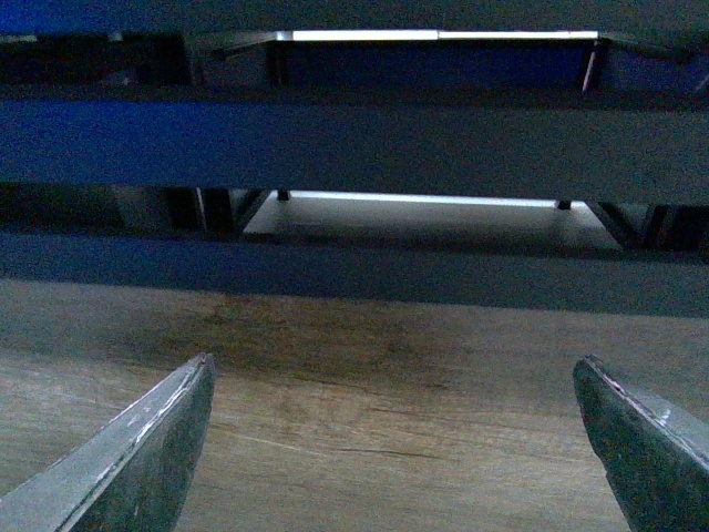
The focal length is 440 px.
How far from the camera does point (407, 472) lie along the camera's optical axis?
0.250 meters

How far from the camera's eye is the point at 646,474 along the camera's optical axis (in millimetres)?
78

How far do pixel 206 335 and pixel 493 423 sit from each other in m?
0.181

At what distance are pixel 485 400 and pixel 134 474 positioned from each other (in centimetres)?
22.2

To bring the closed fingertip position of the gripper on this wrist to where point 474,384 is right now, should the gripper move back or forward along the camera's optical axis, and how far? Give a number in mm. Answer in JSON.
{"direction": "forward", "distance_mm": 160}

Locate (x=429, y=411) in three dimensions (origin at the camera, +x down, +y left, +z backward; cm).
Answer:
(8.2, -4.4, -25.7)

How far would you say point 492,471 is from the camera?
24.7 cm

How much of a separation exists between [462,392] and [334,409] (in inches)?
3.00

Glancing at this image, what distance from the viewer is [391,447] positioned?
25.4 cm

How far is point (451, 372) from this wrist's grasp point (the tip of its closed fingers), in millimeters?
175

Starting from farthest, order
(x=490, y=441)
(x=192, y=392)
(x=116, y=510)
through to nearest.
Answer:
(x=490, y=441)
(x=192, y=392)
(x=116, y=510)

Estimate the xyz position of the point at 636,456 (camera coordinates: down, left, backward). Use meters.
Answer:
(0.034, -0.052, -0.081)

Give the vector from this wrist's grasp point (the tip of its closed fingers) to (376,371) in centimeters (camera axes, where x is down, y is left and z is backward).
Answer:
(3.8, -0.5, -16.6)

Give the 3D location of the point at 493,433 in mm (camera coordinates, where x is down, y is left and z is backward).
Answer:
(93, -80, -251)

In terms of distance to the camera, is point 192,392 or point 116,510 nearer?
point 116,510

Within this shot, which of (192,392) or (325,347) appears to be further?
(325,347)

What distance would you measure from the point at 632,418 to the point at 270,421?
8.49 inches

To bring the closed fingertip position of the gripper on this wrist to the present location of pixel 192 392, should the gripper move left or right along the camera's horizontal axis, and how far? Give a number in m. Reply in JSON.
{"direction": "left", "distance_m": 0.040}

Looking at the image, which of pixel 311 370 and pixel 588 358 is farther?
pixel 311 370

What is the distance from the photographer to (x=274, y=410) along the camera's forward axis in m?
0.262

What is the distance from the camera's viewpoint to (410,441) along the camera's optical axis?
25.4cm

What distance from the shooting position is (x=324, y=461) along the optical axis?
255mm

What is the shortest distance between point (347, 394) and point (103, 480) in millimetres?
207

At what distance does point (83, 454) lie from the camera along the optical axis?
67 millimetres

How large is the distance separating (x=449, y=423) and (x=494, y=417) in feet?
0.087

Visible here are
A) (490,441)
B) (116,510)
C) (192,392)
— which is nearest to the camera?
(116,510)

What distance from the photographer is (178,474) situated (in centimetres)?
8.4
